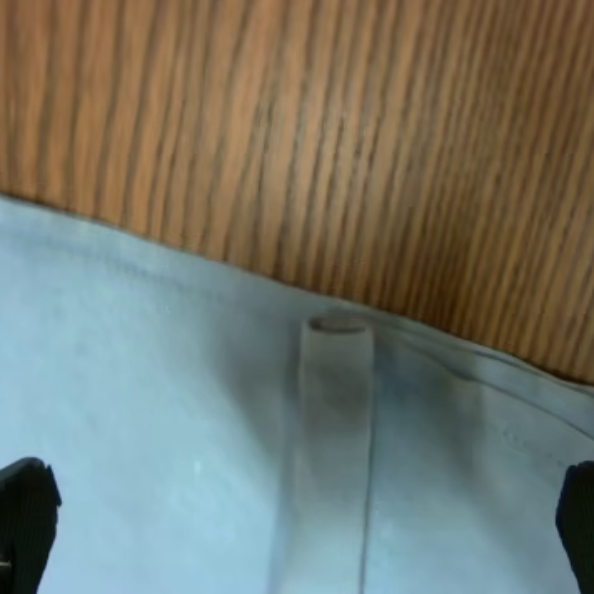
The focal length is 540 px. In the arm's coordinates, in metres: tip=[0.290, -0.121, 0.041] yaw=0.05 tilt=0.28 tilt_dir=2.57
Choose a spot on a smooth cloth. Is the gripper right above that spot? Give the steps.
Smooth cloth: pixel (296, 446)
Spot straight below the gripper: (351, 376)
Gap right in the image ≈ -0.015 m
Gap up in the image ≈ -0.023 m
Image right, in the arm's axes = (cos(yaw), sin(yaw)) = (cos(0.05), sin(0.05)) = (0.999, 0.050)
Image up, in the arm's axes = (-sin(yaw), cos(yaw)) = (-0.050, 0.999)
Move = gap right × image right + gap up × image up = -0.015 × (0.999, 0.050) + (-0.023) × (-0.050, 0.999) = (-0.014, -0.024) m
Goal = tip + move = (0.290, -0.121) + (-0.014, -0.024) = (0.276, -0.145) m
Length of the move = √((-0.014)² + (-0.024)²) = 0.028 m
Lined up (within 0.02 m)? 0.028 ≥ 0.02, so no
